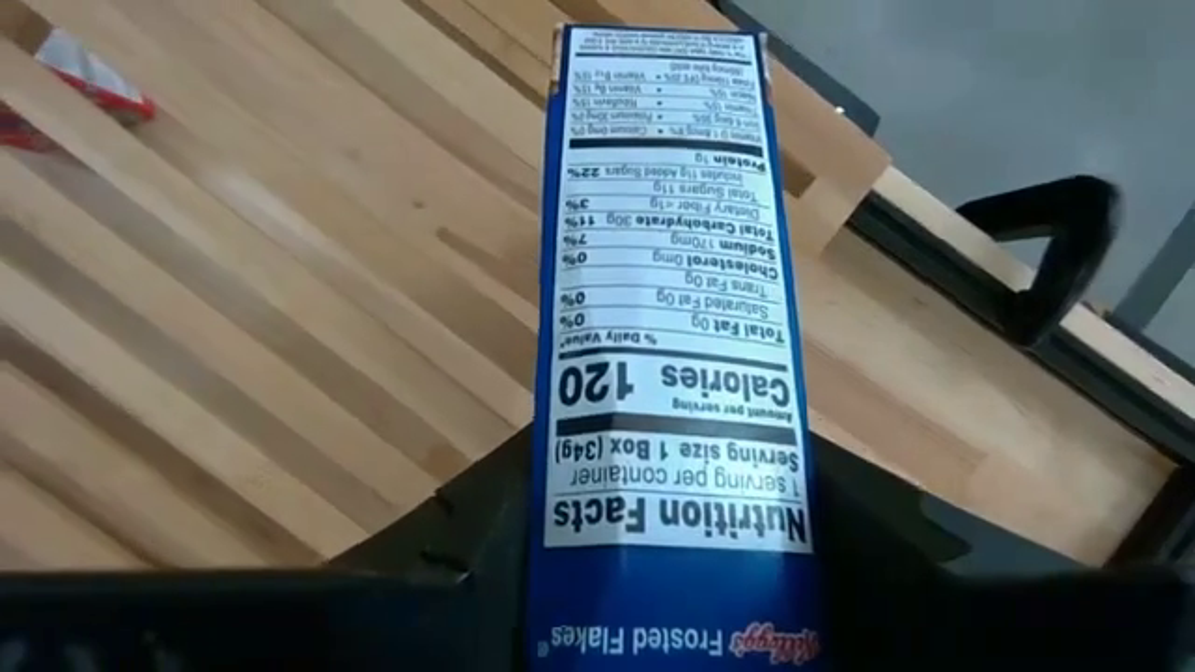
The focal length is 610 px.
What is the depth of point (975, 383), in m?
0.352
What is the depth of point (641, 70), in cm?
10.5
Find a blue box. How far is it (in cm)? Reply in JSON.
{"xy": [663, 355], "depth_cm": 8.1}
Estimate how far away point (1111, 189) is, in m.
0.304
